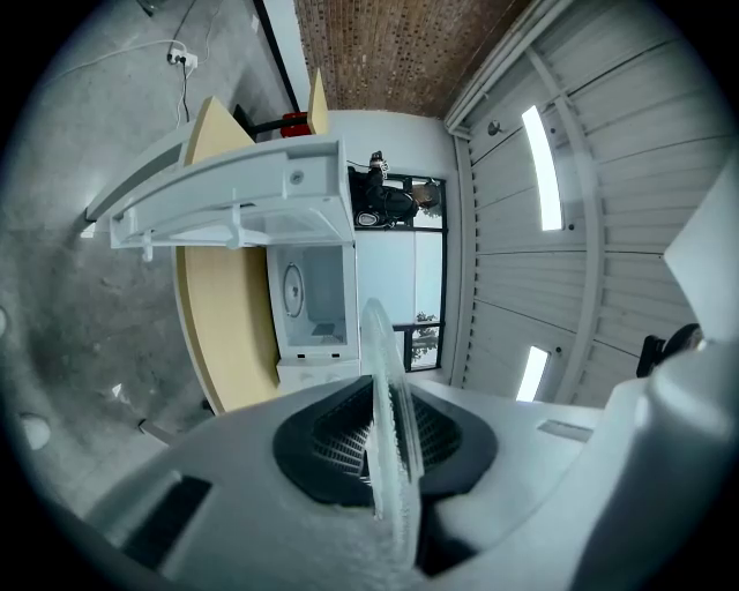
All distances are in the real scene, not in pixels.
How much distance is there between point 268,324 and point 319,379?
21.7cm

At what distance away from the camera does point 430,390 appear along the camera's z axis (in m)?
0.080

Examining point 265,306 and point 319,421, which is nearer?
point 319,421

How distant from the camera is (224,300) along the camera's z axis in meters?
0.265

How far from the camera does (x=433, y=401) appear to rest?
2.80 inches

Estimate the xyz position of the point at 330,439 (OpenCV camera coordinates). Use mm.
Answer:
(-20, 68, 65)

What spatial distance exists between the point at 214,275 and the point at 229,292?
0.178 feet

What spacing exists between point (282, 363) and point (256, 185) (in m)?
0.496

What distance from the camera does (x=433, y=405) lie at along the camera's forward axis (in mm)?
68

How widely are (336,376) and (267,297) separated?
30.4 centimetres

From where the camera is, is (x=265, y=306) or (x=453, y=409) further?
(x=265, y=306)

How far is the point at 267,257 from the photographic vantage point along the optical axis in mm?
428

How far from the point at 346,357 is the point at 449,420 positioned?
1.530ft

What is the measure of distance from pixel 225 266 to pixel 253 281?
4.39 inches

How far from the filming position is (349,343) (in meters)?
0.485

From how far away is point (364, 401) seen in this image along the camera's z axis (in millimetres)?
95

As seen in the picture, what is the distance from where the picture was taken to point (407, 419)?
80 millimetres

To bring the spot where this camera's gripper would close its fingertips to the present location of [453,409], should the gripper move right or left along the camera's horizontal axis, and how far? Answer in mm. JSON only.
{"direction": "right", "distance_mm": 25}

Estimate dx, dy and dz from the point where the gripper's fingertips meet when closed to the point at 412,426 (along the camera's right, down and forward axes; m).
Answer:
(0.012, 0.018, -0.032)

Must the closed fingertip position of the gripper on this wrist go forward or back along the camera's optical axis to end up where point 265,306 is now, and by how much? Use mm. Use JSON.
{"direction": "forward", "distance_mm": 331}

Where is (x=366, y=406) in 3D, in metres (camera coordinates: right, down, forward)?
(-0.005, 0.071, 0.097)

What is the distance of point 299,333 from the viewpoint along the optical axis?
0.529 metres

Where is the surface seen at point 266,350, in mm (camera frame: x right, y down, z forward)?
(-306, 163, 432)

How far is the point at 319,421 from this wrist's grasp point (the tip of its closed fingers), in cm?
5.9
